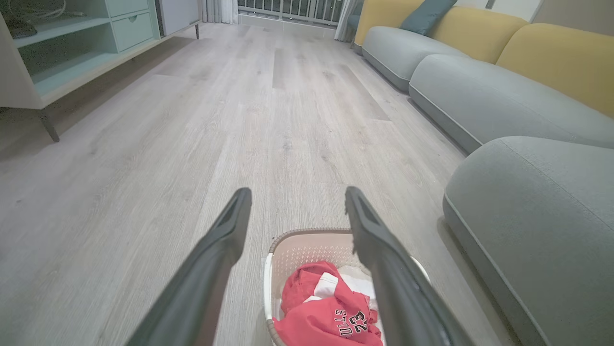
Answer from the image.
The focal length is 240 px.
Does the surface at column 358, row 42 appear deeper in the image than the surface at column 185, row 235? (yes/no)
yes
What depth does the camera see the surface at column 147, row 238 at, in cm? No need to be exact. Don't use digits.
sixty-one centimetres
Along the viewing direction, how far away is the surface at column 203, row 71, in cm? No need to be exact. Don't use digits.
one hundred sixty-eight centimetres
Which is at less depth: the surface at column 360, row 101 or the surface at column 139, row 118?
the surface at column 139, row 118
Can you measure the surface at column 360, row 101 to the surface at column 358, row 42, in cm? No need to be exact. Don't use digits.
one hundred seventy-eight centimetres
